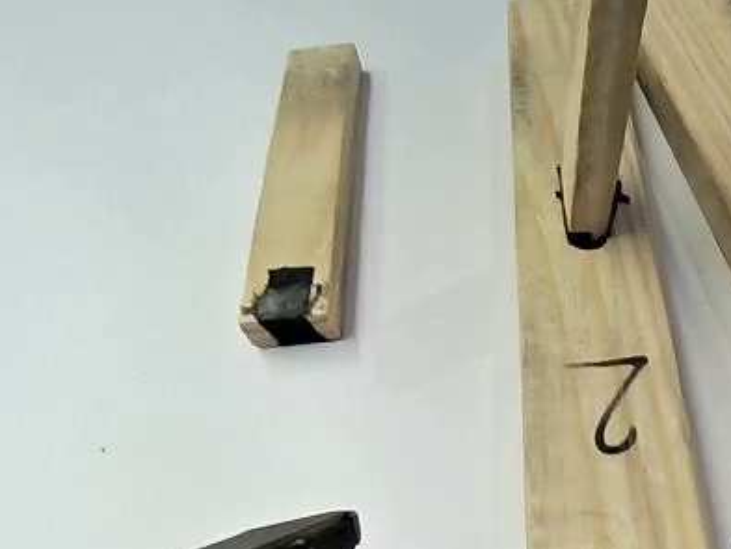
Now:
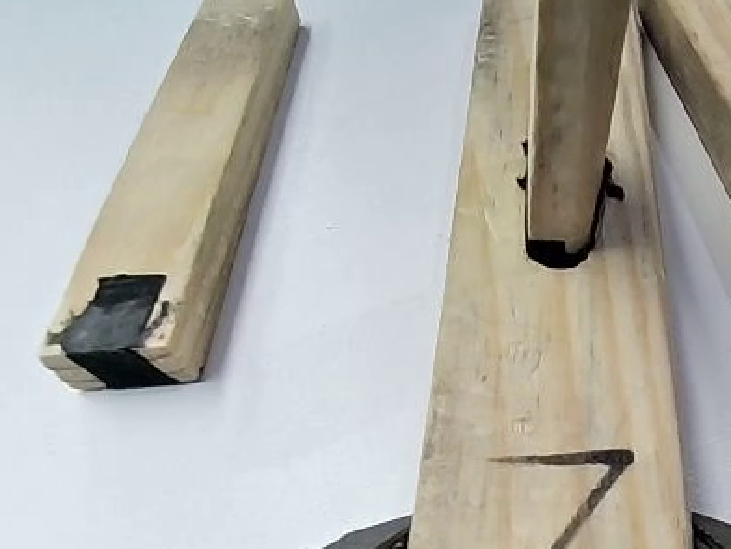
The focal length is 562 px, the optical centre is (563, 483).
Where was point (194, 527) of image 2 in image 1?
[357, 429]
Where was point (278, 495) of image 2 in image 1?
[408, 408]
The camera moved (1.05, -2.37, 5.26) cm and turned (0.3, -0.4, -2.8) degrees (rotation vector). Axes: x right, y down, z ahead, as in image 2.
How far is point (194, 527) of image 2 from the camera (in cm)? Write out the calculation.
Same point in image 1: (357, 429)
Lens distortion: small
Without the rotation = (357, 429) rotated by (-0.3, 0.4, 2.8) degrees = (364, 422)
Disparity in x = 364 - 194 = 170 px
Pixels from centre = 364 - 563 = -199 px
Depth = (focal length · move right - pixels from centre · move ahead) / disparity = (562 · 1.05 - (-199) · 5.26) / 170 = (590.1 - (-1046.74)) / 170 = 1636.84 / 170 = 9.6 cm
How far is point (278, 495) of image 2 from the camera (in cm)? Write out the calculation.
Same point in image 1: (408, 408)
Lens distortion: small
Without the rotation = (408, 408) rotated by (-0.3, 0.4, 2.8) degrees = (416, 404)
Disparity in x = 416 - 278 = 138 px
Pixels from centre = 416 - 563 = -147 px
Depth = (focal length · move right - pixels from centre · move ahead) / disparity = (562 · 1.05 - (-147) · 5.26) / 138 = (590.1 - (-773.22)) / 138 = 1363.32 / 138 = 9.9 cm
